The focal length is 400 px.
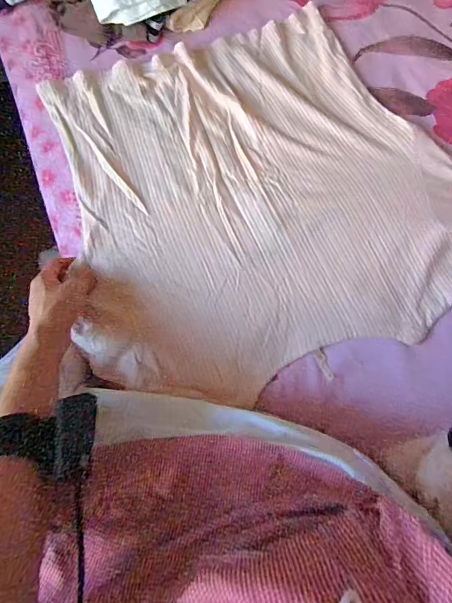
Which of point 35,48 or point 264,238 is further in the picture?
point 35,48

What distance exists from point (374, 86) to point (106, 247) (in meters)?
0.49

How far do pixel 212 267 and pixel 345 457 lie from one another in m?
0.28

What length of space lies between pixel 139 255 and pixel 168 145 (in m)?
0.18

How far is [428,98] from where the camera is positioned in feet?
1.88

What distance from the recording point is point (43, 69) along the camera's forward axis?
24.45 inches

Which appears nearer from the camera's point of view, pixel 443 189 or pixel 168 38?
pixel 443 189

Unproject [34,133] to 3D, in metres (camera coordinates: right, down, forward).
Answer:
(-0.315, -0.277, 0.638)

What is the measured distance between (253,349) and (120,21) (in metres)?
0.55

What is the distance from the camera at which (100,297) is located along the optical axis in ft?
1.92

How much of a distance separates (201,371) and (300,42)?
548 millimetres

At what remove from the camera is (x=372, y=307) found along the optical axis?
543mm

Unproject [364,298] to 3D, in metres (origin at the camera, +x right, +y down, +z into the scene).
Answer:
(0.190, -0.006, 0.545)

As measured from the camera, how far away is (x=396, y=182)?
1.798 ft

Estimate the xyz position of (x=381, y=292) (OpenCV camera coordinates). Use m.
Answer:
(0.215, -0.014, 0.543)

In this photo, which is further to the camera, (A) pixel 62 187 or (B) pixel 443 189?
(A) pixel 62 187

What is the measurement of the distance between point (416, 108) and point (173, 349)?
518mm

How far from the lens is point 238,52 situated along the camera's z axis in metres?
0.60

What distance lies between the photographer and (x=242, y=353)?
1.855 feet

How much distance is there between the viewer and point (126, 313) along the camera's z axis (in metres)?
0.58

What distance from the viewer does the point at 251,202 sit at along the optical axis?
569 mm
